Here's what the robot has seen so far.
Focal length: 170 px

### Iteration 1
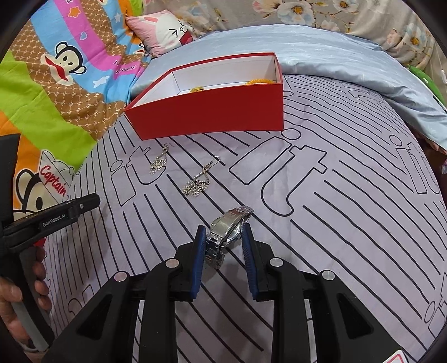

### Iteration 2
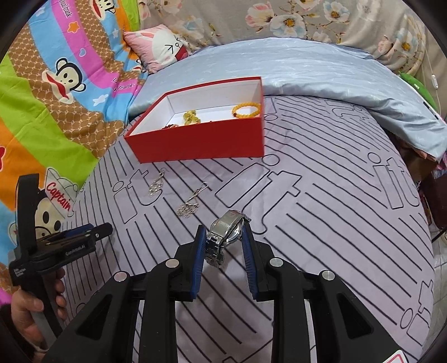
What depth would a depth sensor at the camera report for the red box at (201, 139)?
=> 23.4 cm
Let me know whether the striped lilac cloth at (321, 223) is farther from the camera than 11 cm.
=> yes
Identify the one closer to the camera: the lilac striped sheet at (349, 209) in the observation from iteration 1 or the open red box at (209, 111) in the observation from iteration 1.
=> the lilac striped sheet
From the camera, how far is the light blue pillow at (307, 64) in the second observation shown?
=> 42.5 cm
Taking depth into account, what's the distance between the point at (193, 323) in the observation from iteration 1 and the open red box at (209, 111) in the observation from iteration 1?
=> 22.6 cm
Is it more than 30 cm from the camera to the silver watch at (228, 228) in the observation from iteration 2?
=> no
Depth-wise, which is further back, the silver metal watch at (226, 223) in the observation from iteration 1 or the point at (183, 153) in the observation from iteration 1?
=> the point at (183, 153) in the observation from iteration 1
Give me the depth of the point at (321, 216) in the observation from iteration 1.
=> 13.6 cm
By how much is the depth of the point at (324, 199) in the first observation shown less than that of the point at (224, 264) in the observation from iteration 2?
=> 2.4 cm
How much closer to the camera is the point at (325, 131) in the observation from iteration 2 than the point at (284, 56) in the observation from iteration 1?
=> 6.0 cm
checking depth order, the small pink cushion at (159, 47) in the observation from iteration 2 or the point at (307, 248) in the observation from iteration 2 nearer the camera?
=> the point at (307, 248) in the observation from iteration 2
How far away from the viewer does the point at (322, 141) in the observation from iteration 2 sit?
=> 23.9 cm
